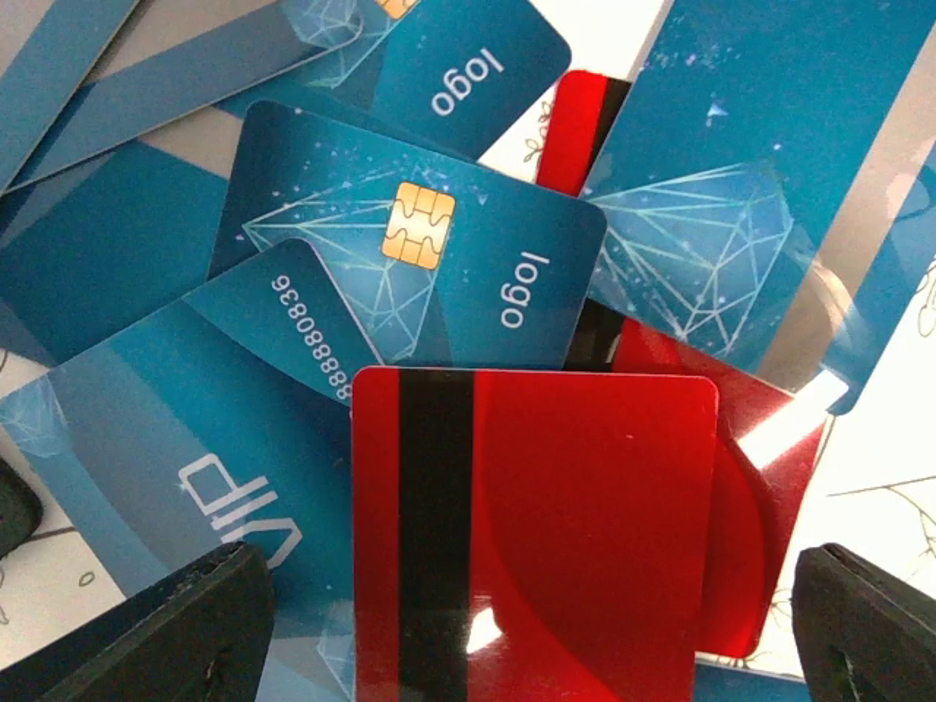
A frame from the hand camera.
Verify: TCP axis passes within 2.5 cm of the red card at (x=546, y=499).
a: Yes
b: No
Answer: a: Yes
